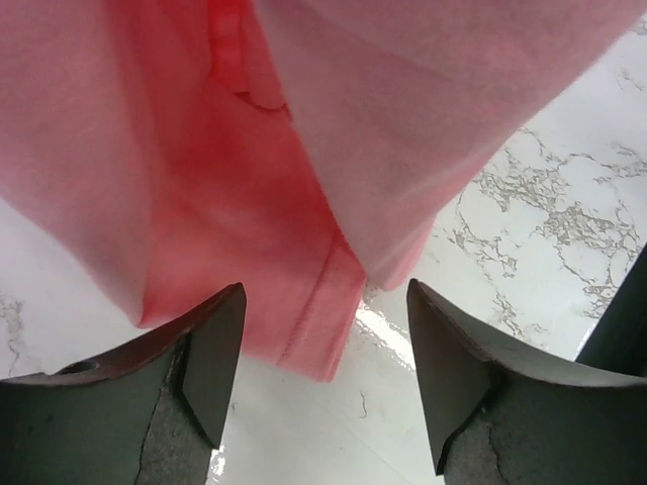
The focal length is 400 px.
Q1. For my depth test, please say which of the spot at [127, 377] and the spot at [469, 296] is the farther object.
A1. the spot at [469, 296]

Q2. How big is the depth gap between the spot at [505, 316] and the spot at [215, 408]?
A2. 10.2cm

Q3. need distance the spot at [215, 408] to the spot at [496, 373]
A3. 7.6cm

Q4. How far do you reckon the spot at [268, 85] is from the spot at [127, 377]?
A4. 16.4cm

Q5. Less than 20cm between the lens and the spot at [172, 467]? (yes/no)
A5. yes

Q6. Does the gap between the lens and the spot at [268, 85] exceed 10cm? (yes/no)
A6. yes

